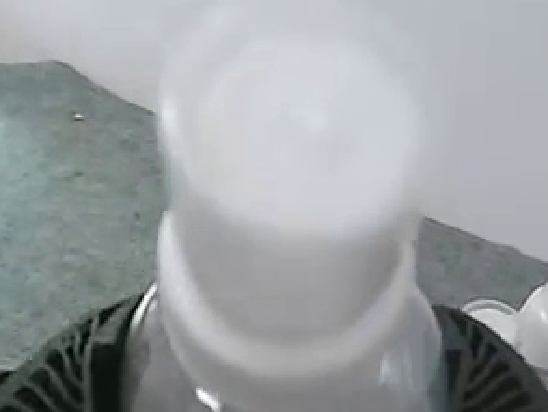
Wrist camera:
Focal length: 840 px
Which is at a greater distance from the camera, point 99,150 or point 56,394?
Point 99,150
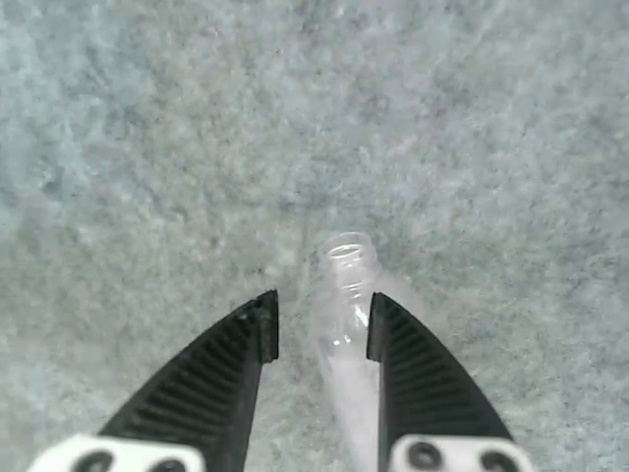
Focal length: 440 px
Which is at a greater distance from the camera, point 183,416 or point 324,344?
Point 324,344
